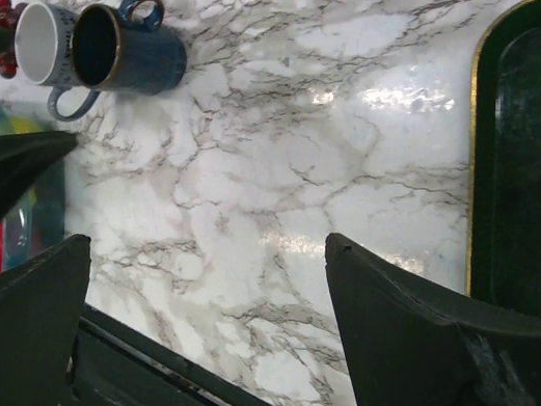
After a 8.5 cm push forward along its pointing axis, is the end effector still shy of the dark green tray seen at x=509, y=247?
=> No
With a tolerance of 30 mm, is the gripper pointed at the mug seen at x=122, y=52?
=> No
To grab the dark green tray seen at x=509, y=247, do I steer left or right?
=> right
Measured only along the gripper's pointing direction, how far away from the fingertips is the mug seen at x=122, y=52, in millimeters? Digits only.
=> 186
